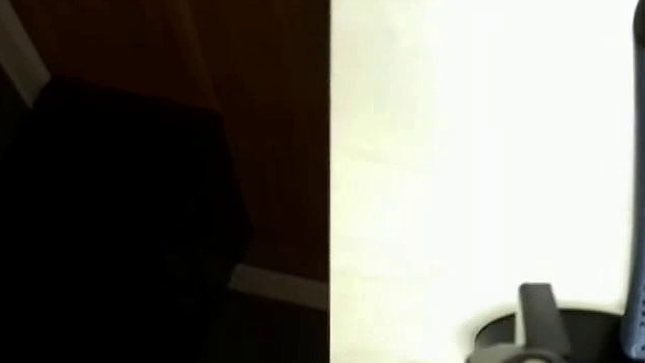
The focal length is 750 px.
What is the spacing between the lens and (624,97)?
0.216 m

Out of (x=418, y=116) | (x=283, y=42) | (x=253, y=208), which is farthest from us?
(x=253, y=208)

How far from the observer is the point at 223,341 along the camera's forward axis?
2572 millimetres

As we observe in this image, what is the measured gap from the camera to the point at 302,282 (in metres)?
2.568

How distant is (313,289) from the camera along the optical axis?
258.0cm

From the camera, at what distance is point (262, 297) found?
261.9 cm

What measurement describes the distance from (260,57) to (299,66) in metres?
0.086

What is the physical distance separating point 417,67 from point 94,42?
5.494 ft

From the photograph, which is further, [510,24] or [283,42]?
[283,42]

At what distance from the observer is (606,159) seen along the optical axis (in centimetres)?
24.2

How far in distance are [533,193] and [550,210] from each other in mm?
12

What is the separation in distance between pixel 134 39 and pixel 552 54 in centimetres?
163.2

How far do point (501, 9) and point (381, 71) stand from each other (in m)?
0.049

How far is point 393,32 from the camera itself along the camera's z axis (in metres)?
0.226

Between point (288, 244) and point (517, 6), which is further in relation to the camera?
point (288, 244)

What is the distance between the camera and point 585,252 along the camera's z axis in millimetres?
293

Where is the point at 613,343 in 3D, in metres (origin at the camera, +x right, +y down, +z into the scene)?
(0.130, 0.072, 0.317)

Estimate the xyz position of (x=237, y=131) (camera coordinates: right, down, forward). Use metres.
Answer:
(-0.202, -0.118, 1.933)

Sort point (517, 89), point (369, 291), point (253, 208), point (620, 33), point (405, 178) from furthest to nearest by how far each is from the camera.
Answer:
point (253, 208)
point (369, 291)
point (405, 178)
point (517, 89)
point (620, 33)

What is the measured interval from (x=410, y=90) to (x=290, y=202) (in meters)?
1.906

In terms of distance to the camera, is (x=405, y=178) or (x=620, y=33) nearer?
(x=620, y=33)

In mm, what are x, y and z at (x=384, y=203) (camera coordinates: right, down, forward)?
(25, 9, 307)

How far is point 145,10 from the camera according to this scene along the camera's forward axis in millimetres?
1669
